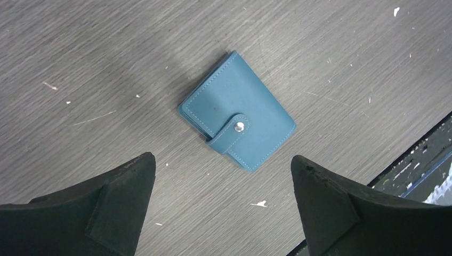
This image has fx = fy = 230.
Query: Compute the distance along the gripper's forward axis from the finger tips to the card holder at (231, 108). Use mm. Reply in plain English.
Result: Moving straight along its axis, the tool tip reaches the level of the card holder at (231, 108) after 72 mm.
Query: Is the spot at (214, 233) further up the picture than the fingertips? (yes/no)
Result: No.
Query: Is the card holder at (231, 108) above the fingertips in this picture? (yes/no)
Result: Yes.
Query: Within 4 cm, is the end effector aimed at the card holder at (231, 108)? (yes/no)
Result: Yes
